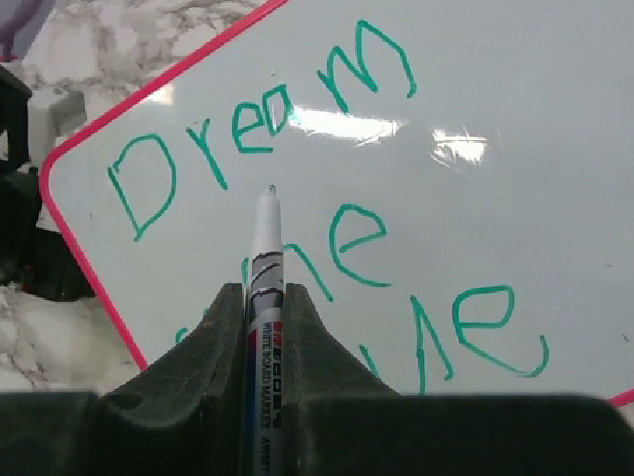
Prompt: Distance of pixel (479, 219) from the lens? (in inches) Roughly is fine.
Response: It's 12 inches away.

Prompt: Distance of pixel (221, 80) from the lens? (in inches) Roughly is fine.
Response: It's 12 inches away.

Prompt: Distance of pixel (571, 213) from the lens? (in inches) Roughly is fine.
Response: It's 11 inches away.

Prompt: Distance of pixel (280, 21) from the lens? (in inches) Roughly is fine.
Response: It's 11 inches away.

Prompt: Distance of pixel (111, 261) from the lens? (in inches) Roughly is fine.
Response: It's 13 inches away.

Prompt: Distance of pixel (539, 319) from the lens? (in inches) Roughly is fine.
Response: It's 12 inches away.

